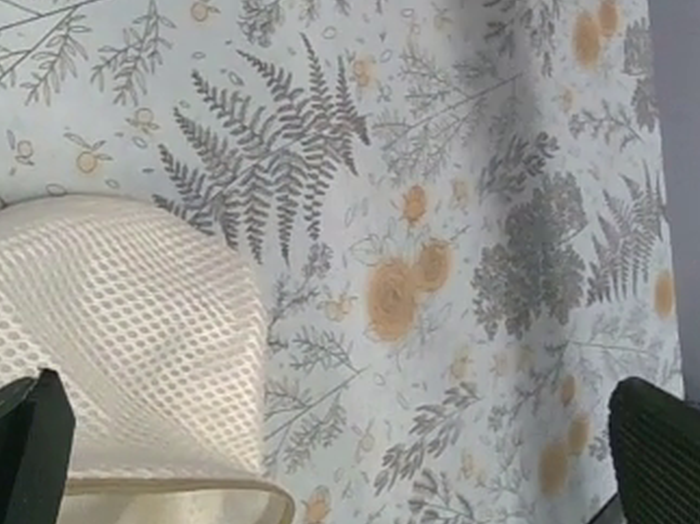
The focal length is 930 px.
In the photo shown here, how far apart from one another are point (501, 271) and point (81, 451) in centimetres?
35.6

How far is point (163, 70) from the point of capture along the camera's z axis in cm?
38.9

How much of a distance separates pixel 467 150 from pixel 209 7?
0.672 feet

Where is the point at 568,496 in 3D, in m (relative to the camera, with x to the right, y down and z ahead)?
(0.157, 0.169, 0.668)

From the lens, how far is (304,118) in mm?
454

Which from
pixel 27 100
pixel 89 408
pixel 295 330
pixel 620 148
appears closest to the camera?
pixel 89 408

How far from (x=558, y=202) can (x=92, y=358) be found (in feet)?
1.333

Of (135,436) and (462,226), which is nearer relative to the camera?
(135,436)

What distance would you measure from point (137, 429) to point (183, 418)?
0.116ft

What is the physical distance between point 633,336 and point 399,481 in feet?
1.009

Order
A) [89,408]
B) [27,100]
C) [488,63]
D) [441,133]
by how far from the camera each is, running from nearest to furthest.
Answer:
[89,408]
[27,100]
[441,133]
[488,63]

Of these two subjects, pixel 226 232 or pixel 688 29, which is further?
pixel 688 29

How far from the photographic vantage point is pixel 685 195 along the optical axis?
0.845m

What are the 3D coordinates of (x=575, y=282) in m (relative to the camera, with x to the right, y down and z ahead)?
(0.161, 0.015, 0.666)

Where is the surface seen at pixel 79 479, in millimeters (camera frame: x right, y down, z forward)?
(-79, 63, 270)

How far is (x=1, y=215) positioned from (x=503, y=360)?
1.197 feet

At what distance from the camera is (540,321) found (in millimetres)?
632

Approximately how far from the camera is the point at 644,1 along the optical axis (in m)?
0.739

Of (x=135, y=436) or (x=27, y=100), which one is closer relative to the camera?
(x=135, y=436)

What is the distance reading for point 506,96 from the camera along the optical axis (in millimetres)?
589

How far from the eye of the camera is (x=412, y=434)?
1.725 ft

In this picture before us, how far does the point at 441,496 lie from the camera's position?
54.9 centimetres

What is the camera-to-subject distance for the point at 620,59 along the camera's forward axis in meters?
0.711
